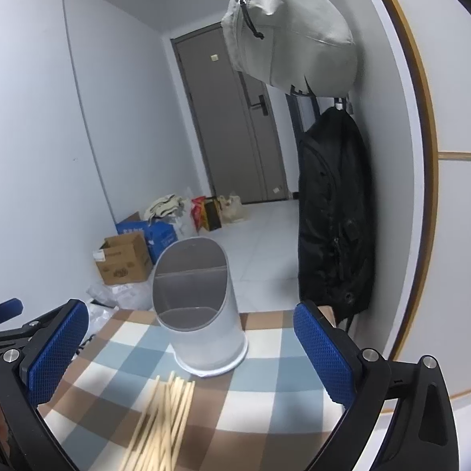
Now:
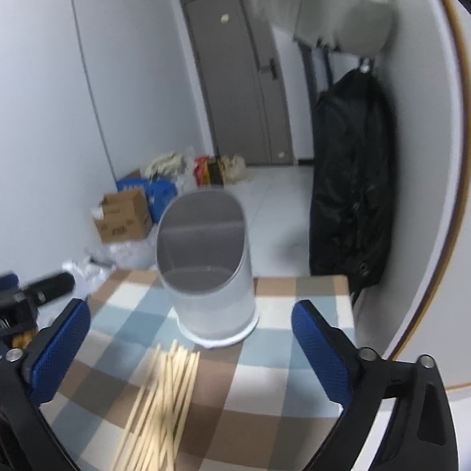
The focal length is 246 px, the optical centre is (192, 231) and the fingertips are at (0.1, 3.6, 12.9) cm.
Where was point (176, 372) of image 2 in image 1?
[174, 398]
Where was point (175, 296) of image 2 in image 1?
[171, 333]
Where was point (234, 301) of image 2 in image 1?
[223, 335]
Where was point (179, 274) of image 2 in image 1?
[172, 314]
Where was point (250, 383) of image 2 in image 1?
[240, 406]
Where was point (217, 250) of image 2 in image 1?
[205, 292]
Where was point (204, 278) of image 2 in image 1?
[195, 316]
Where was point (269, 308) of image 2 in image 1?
[257, 340]
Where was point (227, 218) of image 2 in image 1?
[212, 263]
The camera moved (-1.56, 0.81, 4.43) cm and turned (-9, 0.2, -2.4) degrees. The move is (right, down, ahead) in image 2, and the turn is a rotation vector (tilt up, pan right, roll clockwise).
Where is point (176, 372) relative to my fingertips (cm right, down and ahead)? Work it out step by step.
In image 1: (174, 398)
Lens distortion: too large to triangulate
Depth ≈ 27.1 cm
Right of the camera ≈ -2.0 cm
Down from the camera ≈ 17.7 cm
Offset = (right, down, depth) - fingertips = (-2.0, 17.7, 27.1) - (0.1, 3.6, 12.9) = (-2.1, 14.1, 14.2) cm
Between the fingers? no
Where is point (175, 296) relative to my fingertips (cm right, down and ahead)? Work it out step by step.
In image 1: (171, 333)
Lens distortion: small
With the camera's turn undone = (171, 333) rotated by (9, -0.2, 2.4) degrees = (168, 289)
Disparity in x = 168 - 175 = -7 px, too small to triangulate
Depth ≈ 26.5 cm
Right of the camera ≈ -1.9 cm
Down from the camera ≈ 7.3 cm
Offset = (right, down, depth) - fingertips = (-1.9, 7.3, 26.5) - (0.1, 3.6, 12.9) = (-2.0, 3.7, 13.6) cm
Between the fingers? no
